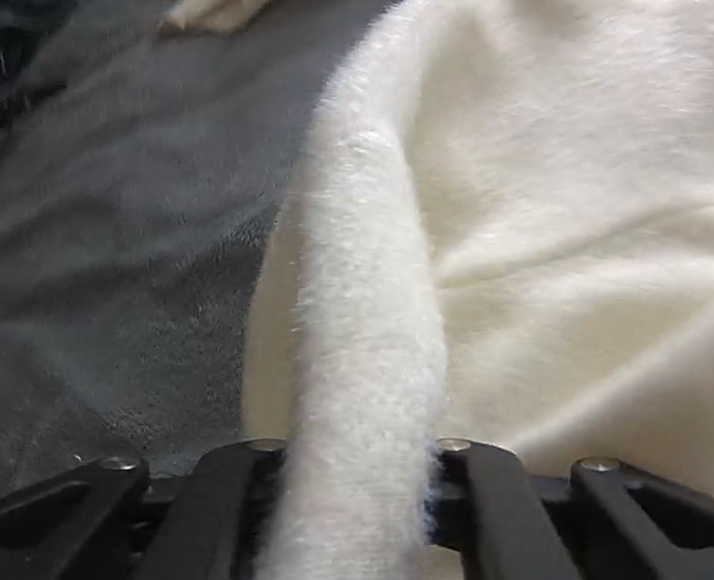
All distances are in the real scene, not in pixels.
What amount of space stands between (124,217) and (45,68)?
10.25 inches

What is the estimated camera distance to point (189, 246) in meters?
0.27

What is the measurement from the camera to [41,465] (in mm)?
245

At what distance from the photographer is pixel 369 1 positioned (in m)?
0.33

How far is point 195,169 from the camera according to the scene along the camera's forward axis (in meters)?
0.30

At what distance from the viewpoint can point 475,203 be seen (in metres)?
0.17

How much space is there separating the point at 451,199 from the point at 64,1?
1.662 feet

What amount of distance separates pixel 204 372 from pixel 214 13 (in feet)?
0.85

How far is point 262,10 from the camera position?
0.37 m

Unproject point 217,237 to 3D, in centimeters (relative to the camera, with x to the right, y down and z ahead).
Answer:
(-5.6, -2.1, 26.9)

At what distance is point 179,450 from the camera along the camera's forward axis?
8.64 inches

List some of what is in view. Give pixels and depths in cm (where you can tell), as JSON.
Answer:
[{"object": "grey bed sheet", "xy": [126, 240], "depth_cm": 29.8}, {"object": "fluffy white garment", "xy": [595, 204]}]

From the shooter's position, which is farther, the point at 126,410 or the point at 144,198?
the point at 144,198

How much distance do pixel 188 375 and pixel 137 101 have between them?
0.687 ft

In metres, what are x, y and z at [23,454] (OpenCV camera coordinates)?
(-0.140, 0.070, 0.254)

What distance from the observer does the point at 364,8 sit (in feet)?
1.06
